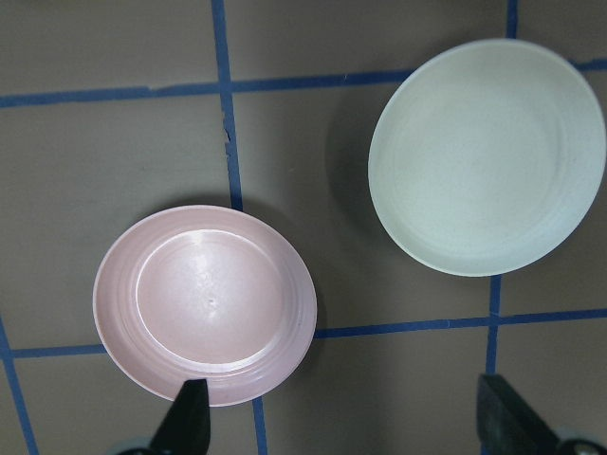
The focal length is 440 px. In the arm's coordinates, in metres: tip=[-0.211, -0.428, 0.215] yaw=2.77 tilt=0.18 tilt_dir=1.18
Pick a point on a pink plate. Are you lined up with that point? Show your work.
Pink plate: pixel (203, 293)
Where the gripper would land: (321, 220)
Error right in the image ≈ -0.107 m
Error up in the image ≈ -0.067 m
Image right, in the arm's axes = (cos(yaw), sin(yaw)) = (cos(2.77), sin(2.77)) = (-0.932, 0.363)
Image up, in the arm's axes = (-sin(yaw), cos(yaw)) = (-0.363, -0.932)
Move = error right × image right + error up × image up = -0.107 × (-0.932, 0.363) + (-0.067) × (-0.363, -0.932) = (0.124, 0.024) m
Goal = tip + move = (-0.211, -0.428) + (0.124, 0.024) = (-0.087, -0.404) m
Distance to move = √(0.124² + 0.024²) = 0.126 m
Lined up (within 0.02 m)? 0.126 ≥ 0.02, so no
